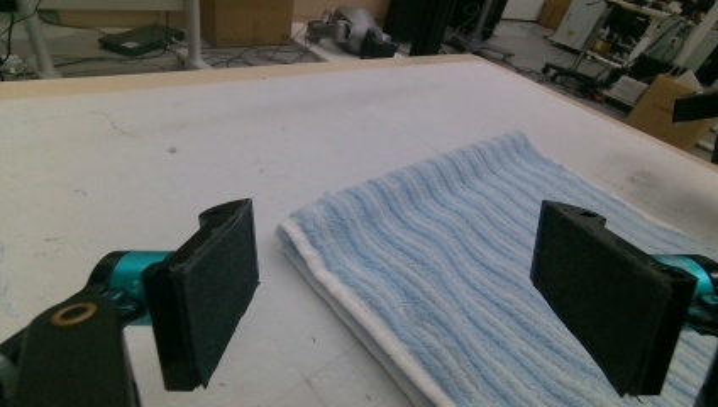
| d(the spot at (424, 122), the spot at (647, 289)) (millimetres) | 321 |
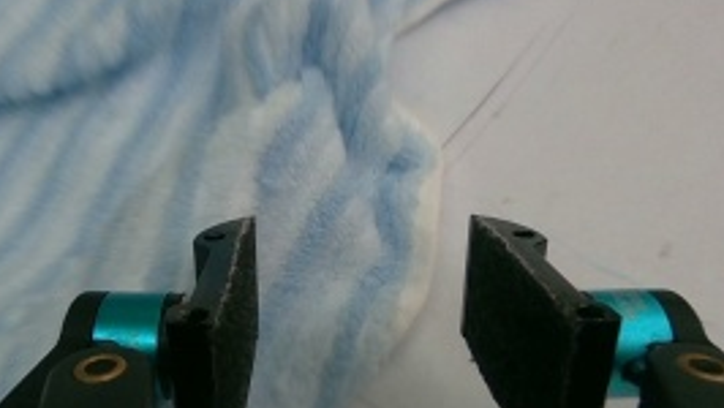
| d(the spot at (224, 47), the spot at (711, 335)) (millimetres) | 154 |
